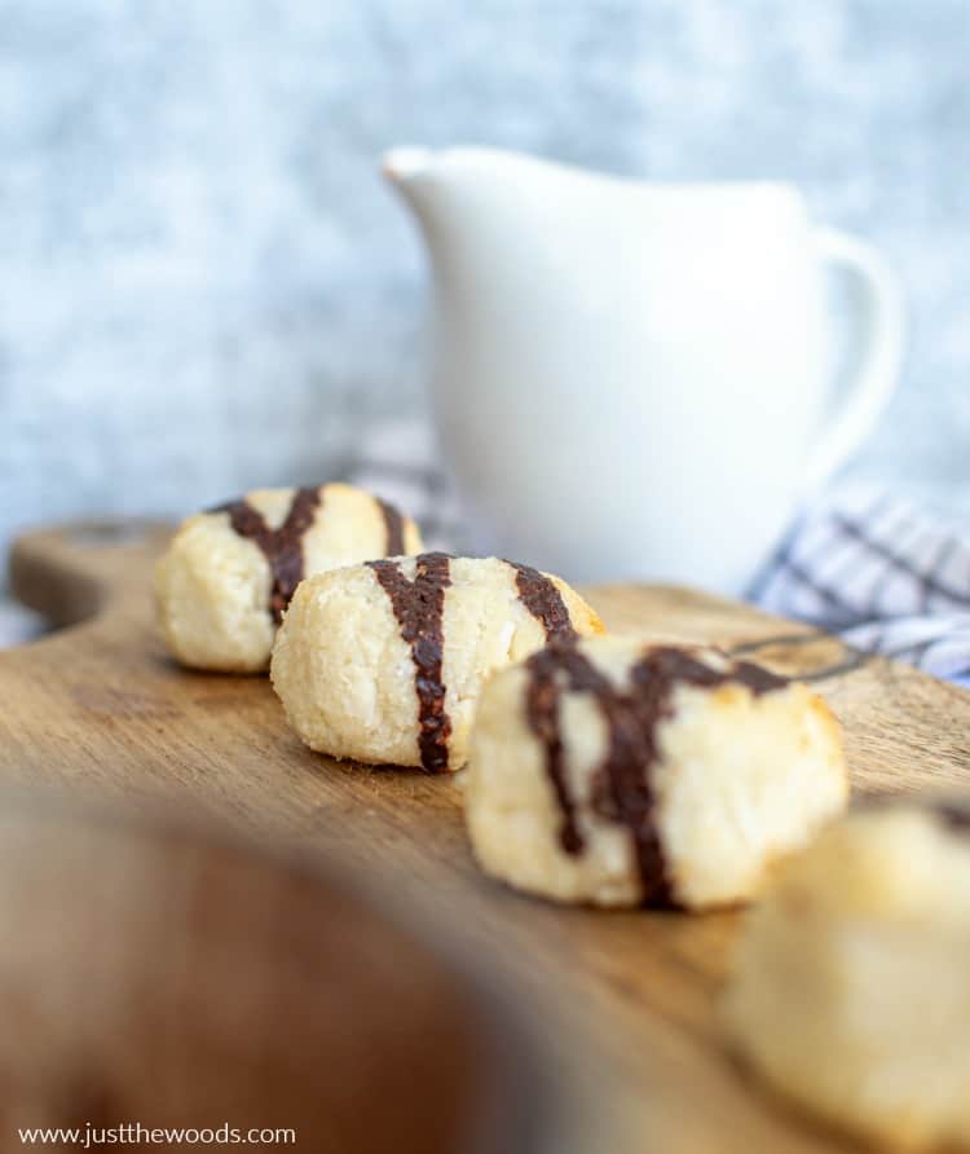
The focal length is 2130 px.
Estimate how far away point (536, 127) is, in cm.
49.2
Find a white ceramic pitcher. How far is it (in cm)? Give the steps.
Position in the image: (640, 361)
Opposite edges: (384, 171), (842, 458)
Size in pixels = sqrt((842 - 384)**2 + (458 - 171)**2) = 540 px
Physical size ~ 10.2 cm
Depth = focal length * physical size / size in pixels = 2130 * 10.2 / 540 = 40.2 cm
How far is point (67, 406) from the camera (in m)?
0.466
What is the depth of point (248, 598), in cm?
33.8
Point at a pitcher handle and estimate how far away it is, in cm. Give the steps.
Position in the image: (868, 349)
Opposite edges: (816, 487), (871, 246)
Size in pixels = sqrt((871 - 816)**2 + (487 - 246)**2) = 247 px
Physical size ~ 4.9 cm
Depth = focal length * physical size / size in pixels = 2130 * 4.9 / 247 = 42.3 cm
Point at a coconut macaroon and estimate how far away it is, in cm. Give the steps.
Position in the image: (647, 775)
Opposite edges: (468, 778), (843, 770)
Size in pixels = sqrt((843 - 468)**2 + (778 - 770)**2) = 375 px
Physical size ~ 4.7 cm
Depth = focal length * physical size / size in pixels = 2130 * 4.7 / 375 = 26.7 cm
